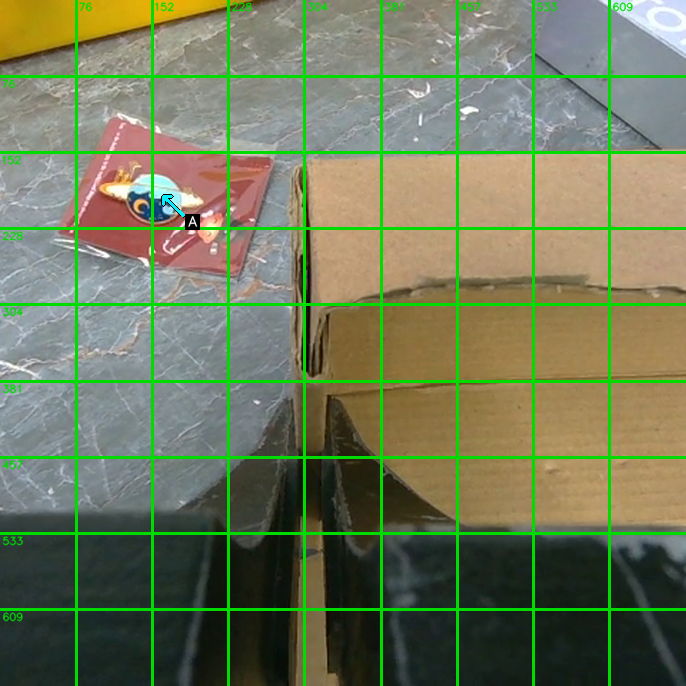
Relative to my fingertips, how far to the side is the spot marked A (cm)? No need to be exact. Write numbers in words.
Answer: six centimetres to the left
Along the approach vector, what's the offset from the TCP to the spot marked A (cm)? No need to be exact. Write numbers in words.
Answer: ten centimetres
